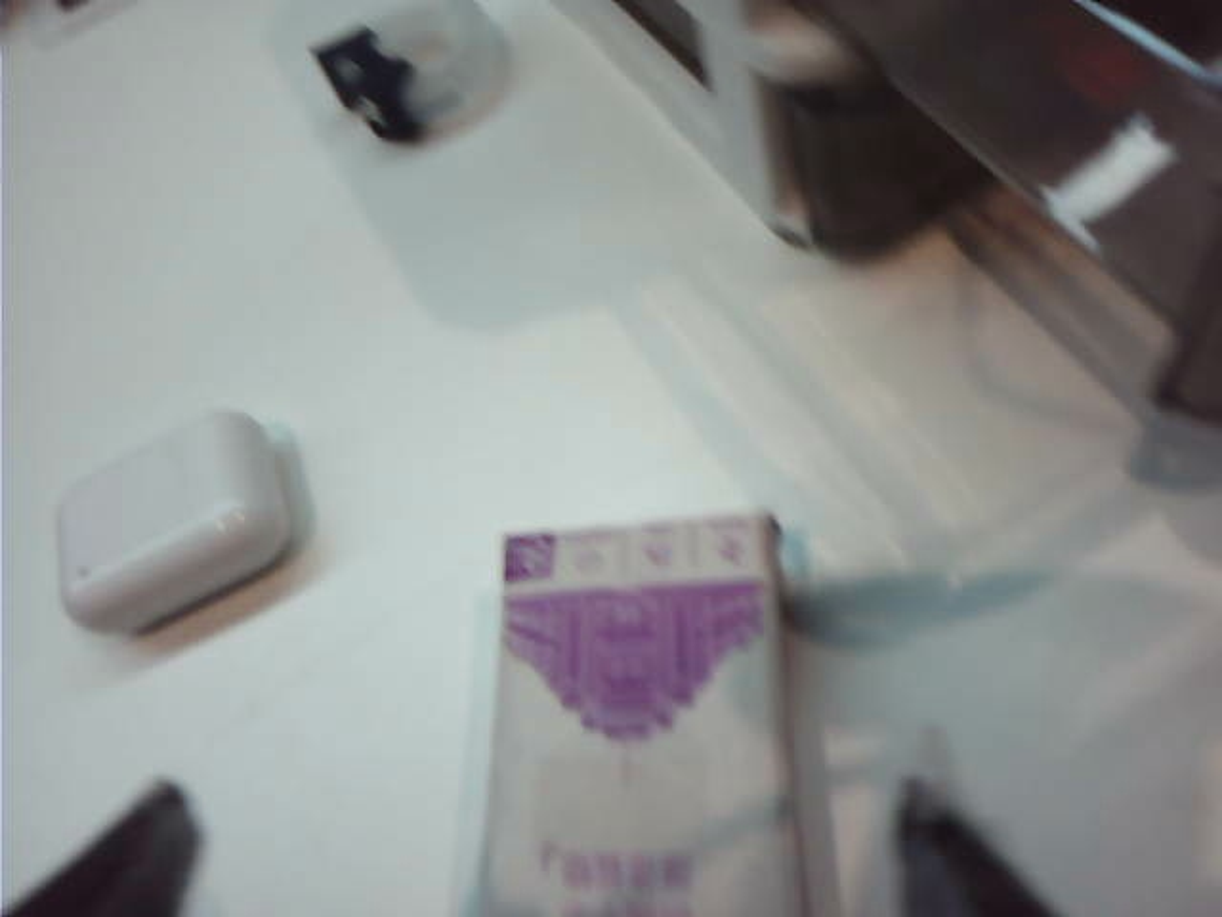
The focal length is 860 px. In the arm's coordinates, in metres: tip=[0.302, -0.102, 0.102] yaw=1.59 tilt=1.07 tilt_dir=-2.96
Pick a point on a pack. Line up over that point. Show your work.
Pack: pixel (648, 747)
Spot straight below the gripper: (646, 862)
Offset right in the picture ≈ 0.000 m
Offset up in the picture ≈ 0.017 m
Picture right, in the arm's axes = (cos(yaw), sin(yaw)) = (cos(1.59), sin(1.59)) = (-0.019, 1.000)
Picture up, in the arm's axes = (-sin(yaw), cos(yaw)) = (-1.000, -0.019)
Move = offset right × picture right + offset up × picture up = 0.000 × (-0.019, 1.000) + 0.017 × (-1.000, -0.019) = (-0.017, 0.000) m
New position = tip + move = (0.302, -0.102) + (-0.017, 0.000) = (0.285, -0.102) m
Length of the move = √((-0.017)² + 0.000²) = 0.017 m
Lined up to begin with (within 0.02 m)? 0.017 < 0.02, so yes
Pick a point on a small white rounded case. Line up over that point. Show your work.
Small white rounded case: pixel (178, 518)
Spot straight below the gripper: (646, 862)
Offset right in the picture ≈ -0.112 m
Offset up in the picture ≈ 0.073 m
Picture right, in the arm's axes = (cos(yaw), sin(yaw)) = (cos(1.59), sin(1.59)) = (-0.019, 1.000)
Picture up, in the arm's axes = (-sin(yaw), cos(yaw)) = (-1.000, -0.019)
Move = offset right × picture right + offset up × picture up = -0.112 × (-0.019, 1.000) + 0.073 × (-1.000, -0.019) = (-0.071, -0.113) m
New position = tip + move = (0.302, -0.102) + (-0.071, -0.113) = (0.231, -0.215) m
Length of the move = √((-0.071)² + (-0.113)²) = 0.133 m
Lined up to begin with (within 0.02 m)? 0.133 ≥ 0.02, so no
